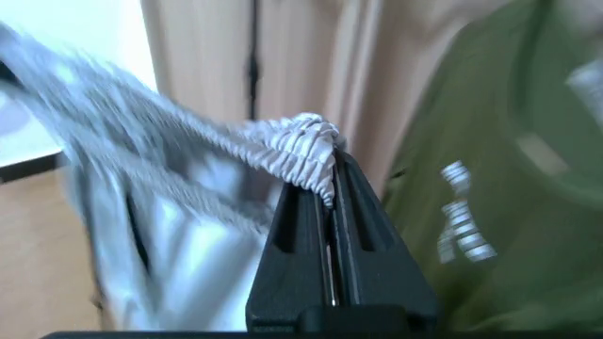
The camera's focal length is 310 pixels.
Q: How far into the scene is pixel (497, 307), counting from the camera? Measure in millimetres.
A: 314
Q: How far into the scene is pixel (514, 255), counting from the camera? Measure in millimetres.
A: 299
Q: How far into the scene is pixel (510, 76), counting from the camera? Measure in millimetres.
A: 333
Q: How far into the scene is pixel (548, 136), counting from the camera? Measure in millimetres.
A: 279
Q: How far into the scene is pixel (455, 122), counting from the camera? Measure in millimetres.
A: 441
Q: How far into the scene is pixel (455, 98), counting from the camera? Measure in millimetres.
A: 452
